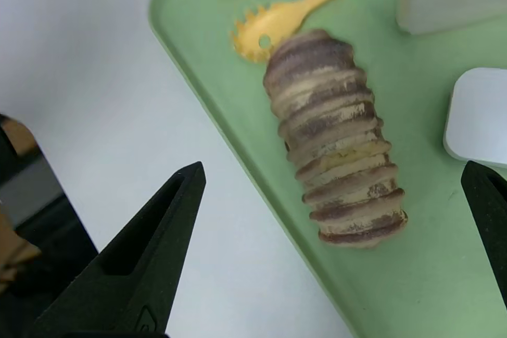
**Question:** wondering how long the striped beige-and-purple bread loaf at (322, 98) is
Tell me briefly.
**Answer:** The physical length of the striped beige-and-purple bread loaf at (322, 98) comes to roughly 155 mm.

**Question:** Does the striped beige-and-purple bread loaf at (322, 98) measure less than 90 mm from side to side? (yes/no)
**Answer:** yes

